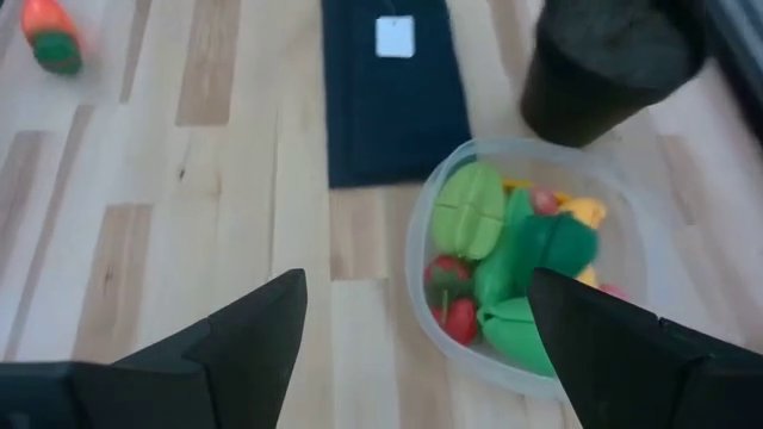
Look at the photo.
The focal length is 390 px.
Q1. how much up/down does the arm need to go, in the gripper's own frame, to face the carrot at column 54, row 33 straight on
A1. 0.087 m up

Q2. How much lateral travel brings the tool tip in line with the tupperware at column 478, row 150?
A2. 0.063 m right

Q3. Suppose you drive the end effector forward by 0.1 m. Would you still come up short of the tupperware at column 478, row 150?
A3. yes

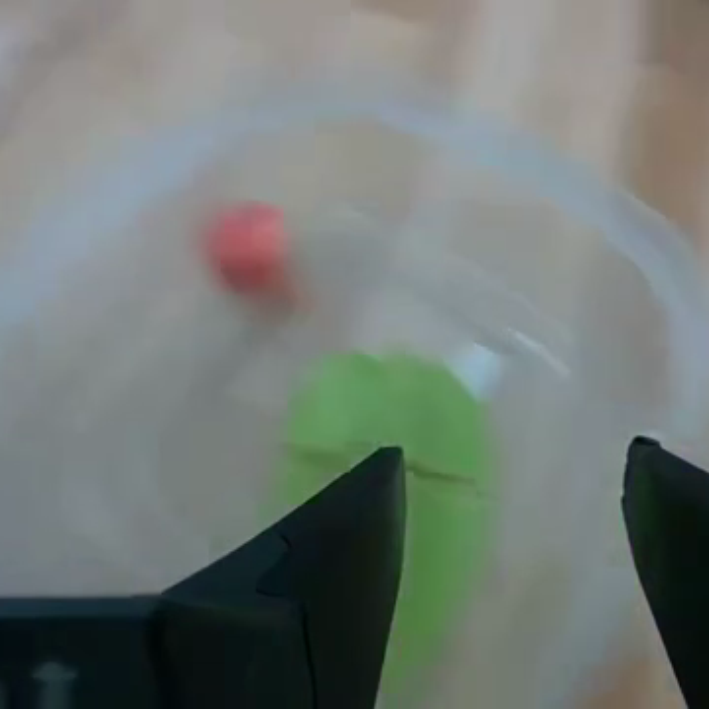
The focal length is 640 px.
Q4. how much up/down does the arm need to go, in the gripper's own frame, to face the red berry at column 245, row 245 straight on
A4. 0.023 m up

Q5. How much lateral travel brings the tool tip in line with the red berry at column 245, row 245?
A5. 0.072 m left

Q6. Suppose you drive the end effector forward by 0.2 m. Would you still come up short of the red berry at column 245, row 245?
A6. no

